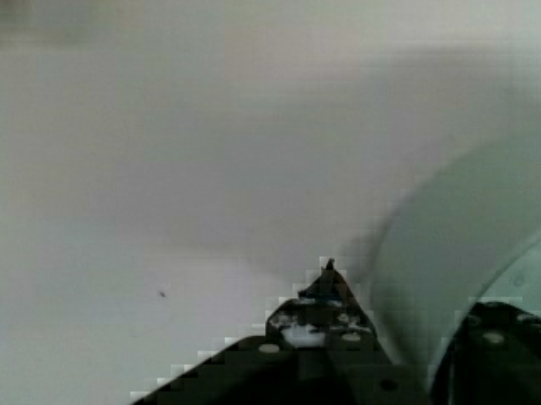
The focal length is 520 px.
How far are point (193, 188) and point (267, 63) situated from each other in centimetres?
5.1

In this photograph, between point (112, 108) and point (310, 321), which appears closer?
point (310, 321)

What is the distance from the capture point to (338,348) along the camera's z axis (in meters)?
0.11

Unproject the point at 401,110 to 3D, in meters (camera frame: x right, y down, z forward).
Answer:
(0.047, -0.033, 0.186)

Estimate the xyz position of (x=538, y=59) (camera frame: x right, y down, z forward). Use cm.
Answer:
(9.5, -5.1, 18.7)

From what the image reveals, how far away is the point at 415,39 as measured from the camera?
7.30 inches

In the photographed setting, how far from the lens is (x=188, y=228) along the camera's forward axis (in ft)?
0.60

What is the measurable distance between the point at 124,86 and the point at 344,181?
0.08 metres

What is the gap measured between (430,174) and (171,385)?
0.412 feet

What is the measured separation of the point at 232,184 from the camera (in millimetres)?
185

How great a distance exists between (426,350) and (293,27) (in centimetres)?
11.5

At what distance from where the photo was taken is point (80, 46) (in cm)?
18.2

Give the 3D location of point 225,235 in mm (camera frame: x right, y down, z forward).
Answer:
(-16, 12, 185)

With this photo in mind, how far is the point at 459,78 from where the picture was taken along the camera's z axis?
0.19m

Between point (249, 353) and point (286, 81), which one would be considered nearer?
point (249, 353)

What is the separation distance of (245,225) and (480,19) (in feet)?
0.36

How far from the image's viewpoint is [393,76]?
0.18m

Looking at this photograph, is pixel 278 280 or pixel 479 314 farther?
pixel 278 280

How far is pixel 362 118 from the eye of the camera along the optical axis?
18.5 cm

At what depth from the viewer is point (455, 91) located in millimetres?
186

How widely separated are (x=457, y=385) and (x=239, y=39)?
12.9 centimetres
